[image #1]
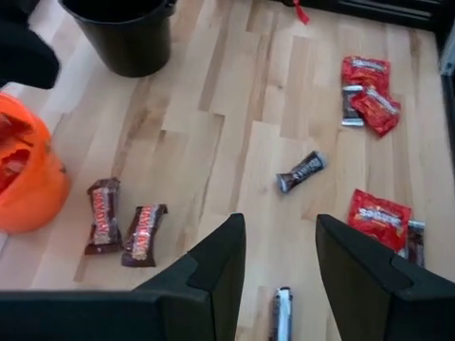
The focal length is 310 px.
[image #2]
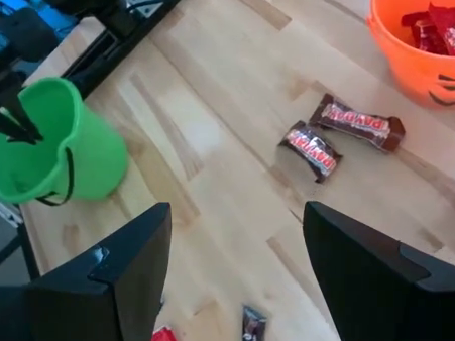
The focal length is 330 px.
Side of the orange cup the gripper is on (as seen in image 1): right
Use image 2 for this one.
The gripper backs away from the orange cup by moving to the left.
